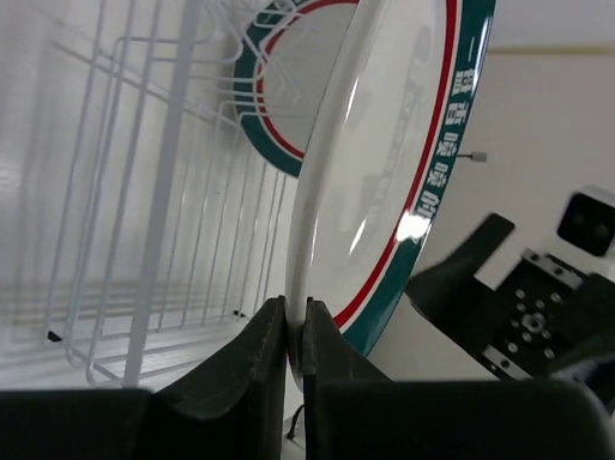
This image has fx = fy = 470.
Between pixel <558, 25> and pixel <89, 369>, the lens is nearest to pixel <89, 369>.
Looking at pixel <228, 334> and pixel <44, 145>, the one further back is pixel <228, 334>.
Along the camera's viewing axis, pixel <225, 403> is 66 millimetres out.
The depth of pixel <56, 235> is 321 millimetres.
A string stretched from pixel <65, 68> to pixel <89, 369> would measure 214 millimetres.
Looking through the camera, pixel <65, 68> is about 311 millimetres away.
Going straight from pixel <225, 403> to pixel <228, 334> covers 476 millimetres.
